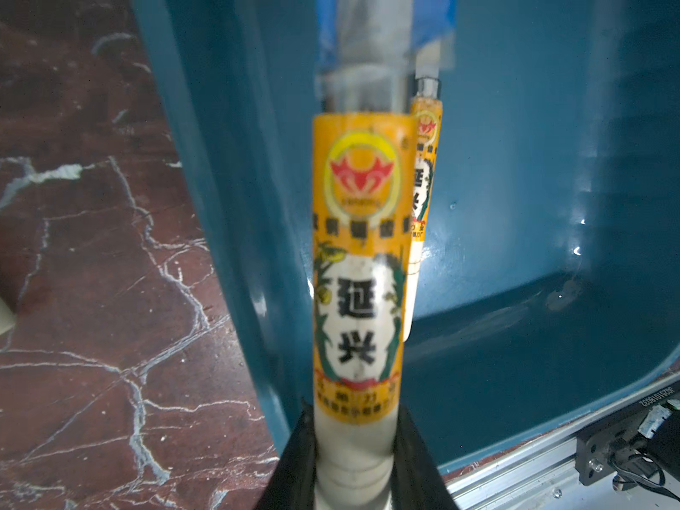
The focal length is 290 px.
Of the spot at pixel (594, 152) and the spot at pixel (344, 411), the more remote from the camera is the spot at pixel (594, 152).
The camera is separated from the spot at pixel (545, 54) by 162mm.
Measured point to point, the spot at pixel (475, 327) and the spot at pixel (344, 411) are 169mm apart.
In camera coordinates, the spot at pixel (551, 264) has a depth of 207mm.
Comparing how far the spot at pixel (626, 460) and the spot at pixel (475, 327) are from the camera, the nearer is the spot at pixel (475, 327).
The image puts the spot at pixel (93, 278) at a depth of 151mm.
